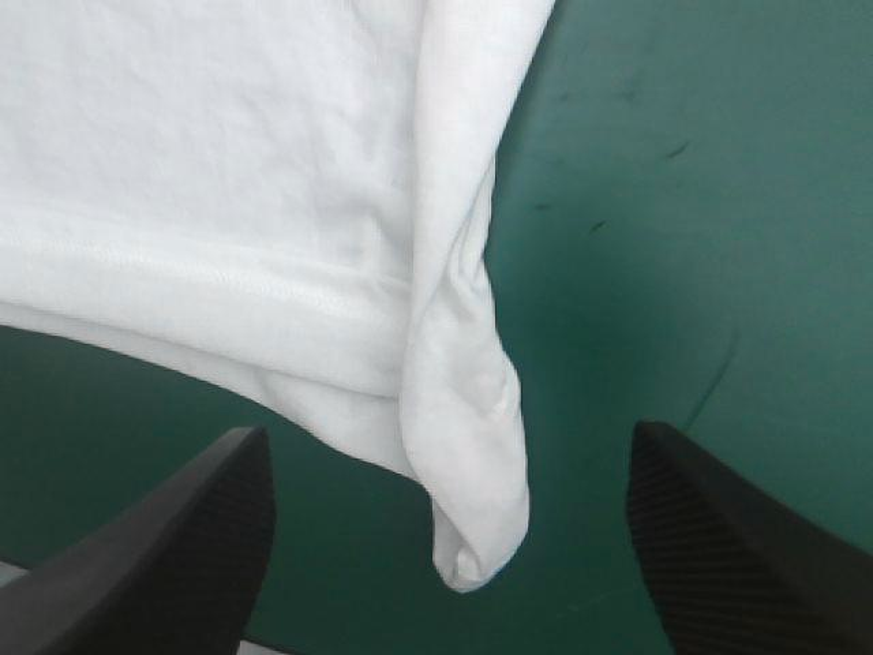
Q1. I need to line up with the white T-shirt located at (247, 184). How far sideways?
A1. 2.6 in to the left

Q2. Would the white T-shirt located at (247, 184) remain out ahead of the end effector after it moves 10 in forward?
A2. no

